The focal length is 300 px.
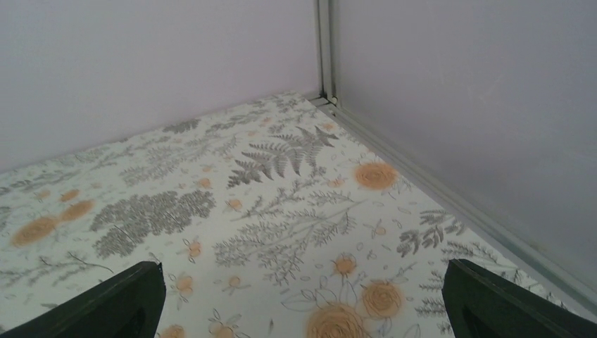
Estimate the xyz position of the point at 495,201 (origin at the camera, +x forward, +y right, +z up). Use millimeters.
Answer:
(310, 203, -30)

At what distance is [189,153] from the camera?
403 millimetres

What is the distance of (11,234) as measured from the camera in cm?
31.3

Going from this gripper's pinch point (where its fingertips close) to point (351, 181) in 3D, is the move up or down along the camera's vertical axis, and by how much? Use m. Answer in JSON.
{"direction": "up", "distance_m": 0.024}

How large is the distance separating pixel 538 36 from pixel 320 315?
0.892 ft

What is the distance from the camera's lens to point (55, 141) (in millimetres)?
425

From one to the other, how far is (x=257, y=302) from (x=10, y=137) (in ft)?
1.378

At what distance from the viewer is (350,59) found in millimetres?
477

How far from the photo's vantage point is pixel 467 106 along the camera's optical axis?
12.40 inches

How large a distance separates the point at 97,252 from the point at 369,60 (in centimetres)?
40.7

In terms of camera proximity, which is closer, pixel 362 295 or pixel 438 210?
pixel 362 295

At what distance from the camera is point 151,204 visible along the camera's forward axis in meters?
0.329

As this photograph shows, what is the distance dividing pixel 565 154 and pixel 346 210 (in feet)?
0.613

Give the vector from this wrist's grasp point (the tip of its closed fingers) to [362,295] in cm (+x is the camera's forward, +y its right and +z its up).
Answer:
(12.7, 4.5, -5.7)

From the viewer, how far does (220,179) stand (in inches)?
13.82

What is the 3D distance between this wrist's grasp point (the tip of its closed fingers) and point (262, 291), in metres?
0.153

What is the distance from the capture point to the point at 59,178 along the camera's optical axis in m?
0.388

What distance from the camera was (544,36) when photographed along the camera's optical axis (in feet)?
0.761

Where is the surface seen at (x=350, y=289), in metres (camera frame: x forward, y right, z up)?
(0.227, 0.039, -0.088)

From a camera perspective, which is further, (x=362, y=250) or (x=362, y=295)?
(x=362, y=250)

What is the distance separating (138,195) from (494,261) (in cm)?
35.6

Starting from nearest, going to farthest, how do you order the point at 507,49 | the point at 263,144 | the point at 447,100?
1. the point at 507,49
2. the point at 447,100
3. the point at 263,144

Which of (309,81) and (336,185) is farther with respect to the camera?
(309,81)

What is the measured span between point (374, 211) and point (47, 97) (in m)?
0.438

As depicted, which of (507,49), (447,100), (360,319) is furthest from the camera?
(447,100)

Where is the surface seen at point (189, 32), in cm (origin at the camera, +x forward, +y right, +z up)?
(42.4, -15.6, 19.6)

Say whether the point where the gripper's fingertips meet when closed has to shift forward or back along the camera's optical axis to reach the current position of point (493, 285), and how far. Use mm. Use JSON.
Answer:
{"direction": "back", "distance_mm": 21}
